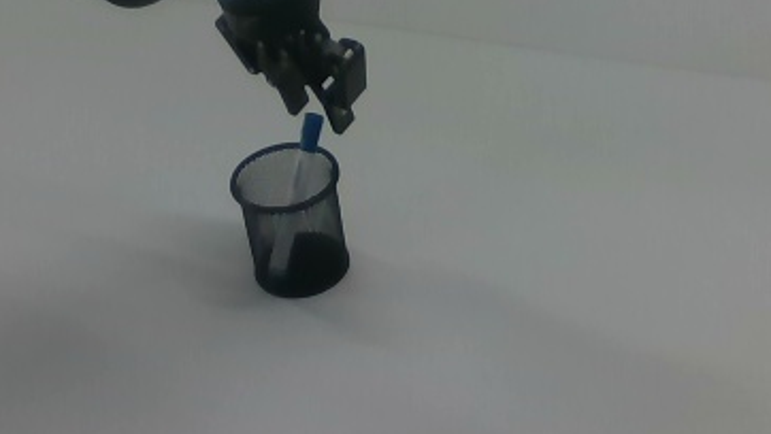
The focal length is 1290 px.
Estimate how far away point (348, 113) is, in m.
1.036
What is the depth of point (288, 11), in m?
0.944
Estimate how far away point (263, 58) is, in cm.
101.9
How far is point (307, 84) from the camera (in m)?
1.003
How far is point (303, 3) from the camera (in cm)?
94.9
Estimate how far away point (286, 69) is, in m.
1.056
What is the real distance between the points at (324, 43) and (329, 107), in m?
0.072
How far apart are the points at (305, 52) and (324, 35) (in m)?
0.019
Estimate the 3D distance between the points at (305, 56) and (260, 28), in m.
0.052
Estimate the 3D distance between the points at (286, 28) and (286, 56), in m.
0.039
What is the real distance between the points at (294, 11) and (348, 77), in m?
0.068
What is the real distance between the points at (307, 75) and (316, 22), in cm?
5.0
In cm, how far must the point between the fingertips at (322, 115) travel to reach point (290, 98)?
3.0
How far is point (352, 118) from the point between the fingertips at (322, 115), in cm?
3.6
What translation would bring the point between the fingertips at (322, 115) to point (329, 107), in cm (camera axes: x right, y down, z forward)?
0.6, -0.8, -4.5
